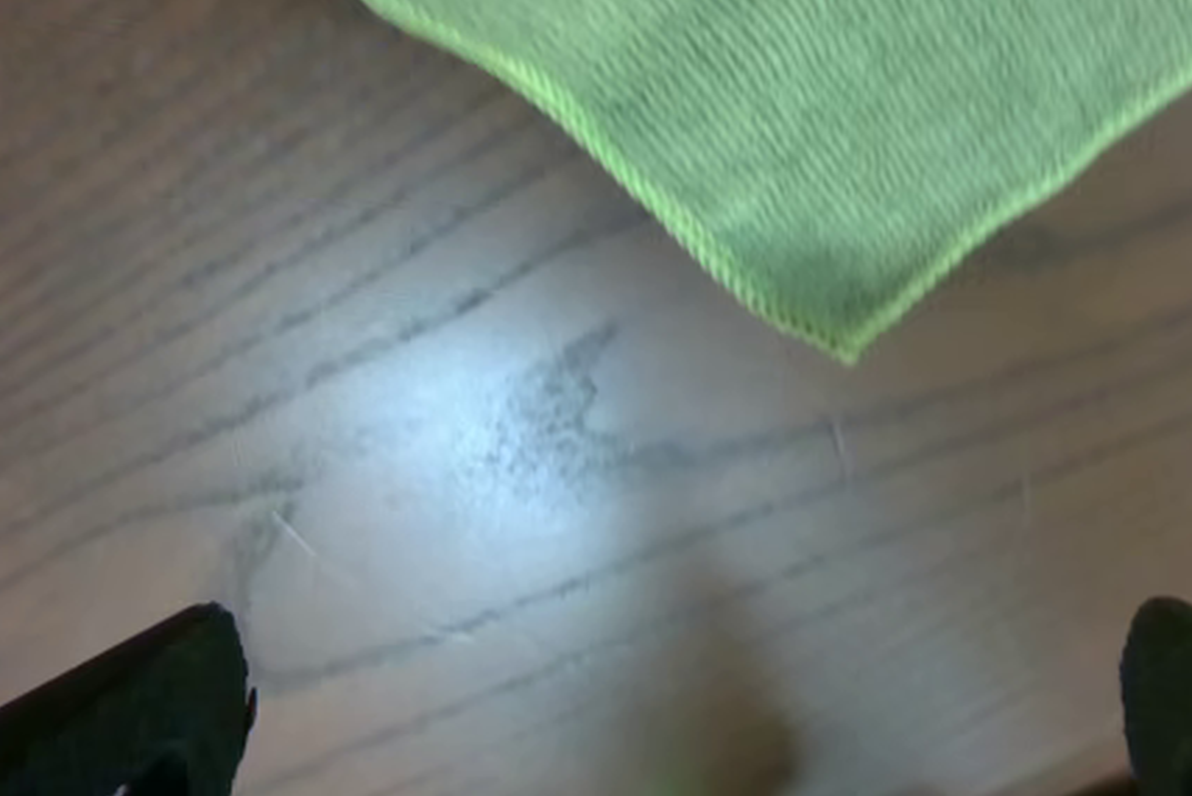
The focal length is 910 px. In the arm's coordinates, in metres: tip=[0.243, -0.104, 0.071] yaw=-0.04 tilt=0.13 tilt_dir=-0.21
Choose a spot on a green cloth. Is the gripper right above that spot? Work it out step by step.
Green cloth: pixel (841, 34)
Where the gripper would land: (616, 329)
Gap right in the image ≈ 0.038 m
Gap up in the image ≈ 0.054 m
Image right, in the arm's axes = (cos(yaw), sin(yaw)) = (cos(-0.04), sin(-0.04)) = (0.999, -0.040)
Image up, in the arm's axes = (-sin(yaw), cos(yaw)) = (0.040, 0.999)
Move = gap right * image right + gap up * image up = 0.038 * (0.999, -0.040) + 0.054 * (0.040, 0.999) = (0.040, 0.052) m
New position = tip + move = (0.243, -0.104) + (0.040, 0.052) = (0.283, -0.052) m
Distance to move = sqrt(0.040^2 + 0.052^2) = 0.066 m
Lined up (within 0.02 m)? 0.066 >= 0.02, so no
